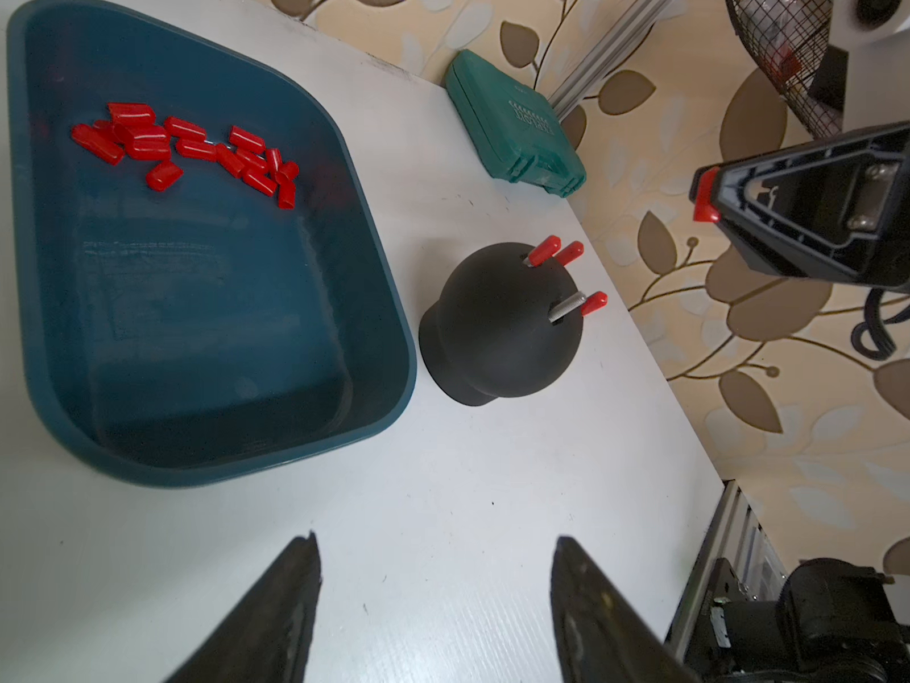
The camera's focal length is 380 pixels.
The Euclidean distance from the gripper fingertips to the blue tray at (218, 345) is 0.192 m.
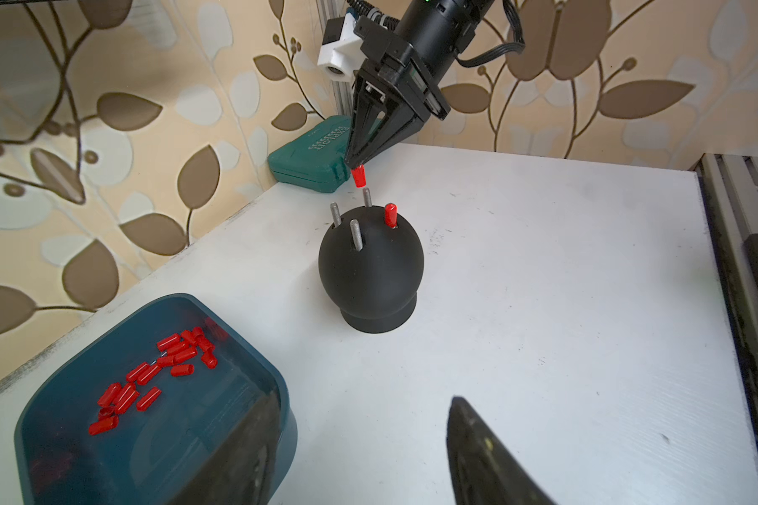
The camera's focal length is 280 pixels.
The Euclidean distance from the gripper fingertips to the blue tray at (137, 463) is 0.307 m.
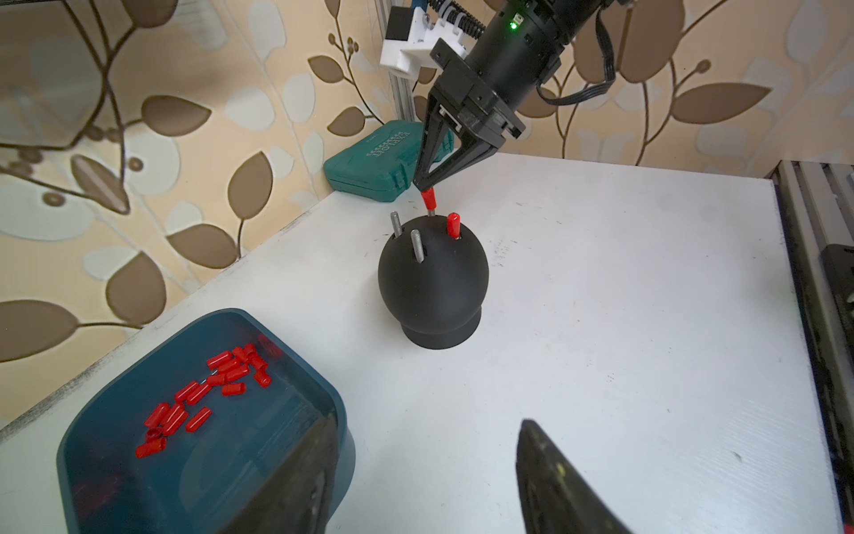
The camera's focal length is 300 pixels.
The Euclidean distance from the gripper fingertips to the blue tray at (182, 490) is 0.311 m.
